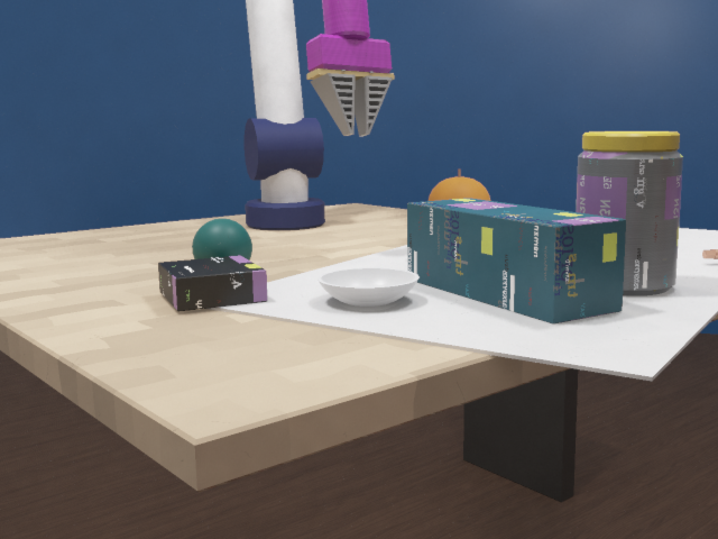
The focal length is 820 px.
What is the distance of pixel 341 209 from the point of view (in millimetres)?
1336

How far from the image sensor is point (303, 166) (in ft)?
3.65

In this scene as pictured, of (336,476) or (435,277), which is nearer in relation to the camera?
(435,277)

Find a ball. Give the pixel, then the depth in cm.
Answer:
(221, 240), 76.1 cm

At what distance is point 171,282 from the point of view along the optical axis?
0.66 m

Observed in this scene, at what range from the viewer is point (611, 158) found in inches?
25.75

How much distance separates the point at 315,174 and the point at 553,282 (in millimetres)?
603

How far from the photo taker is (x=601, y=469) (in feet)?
8.02

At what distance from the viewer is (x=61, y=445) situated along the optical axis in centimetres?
272.4

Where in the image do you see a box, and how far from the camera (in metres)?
(212, 282), 0.654 metres

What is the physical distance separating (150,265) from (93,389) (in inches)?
14.89

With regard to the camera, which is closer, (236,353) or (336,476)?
(236,353)

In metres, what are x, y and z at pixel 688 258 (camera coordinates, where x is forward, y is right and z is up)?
(0.836, 0.339, 0.011)

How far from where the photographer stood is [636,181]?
0.65 meters

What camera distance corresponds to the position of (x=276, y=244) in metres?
0.99

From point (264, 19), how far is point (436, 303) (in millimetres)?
608

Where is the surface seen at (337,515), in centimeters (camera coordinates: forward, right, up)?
(220.4, -5.9, -66.1)

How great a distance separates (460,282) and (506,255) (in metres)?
0.07

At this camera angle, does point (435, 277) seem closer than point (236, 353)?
No
